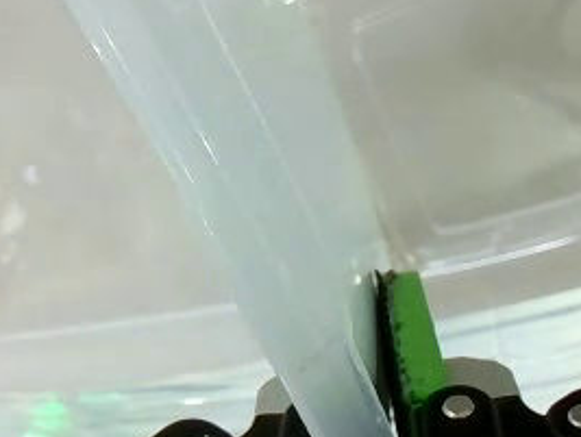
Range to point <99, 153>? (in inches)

15.3 inches

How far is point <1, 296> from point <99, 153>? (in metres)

0.134 metres

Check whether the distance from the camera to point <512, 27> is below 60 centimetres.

Yes

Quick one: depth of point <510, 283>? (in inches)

15.0 inches

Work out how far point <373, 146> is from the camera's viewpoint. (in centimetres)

36.0 centimetres

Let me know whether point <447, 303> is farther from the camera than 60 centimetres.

No

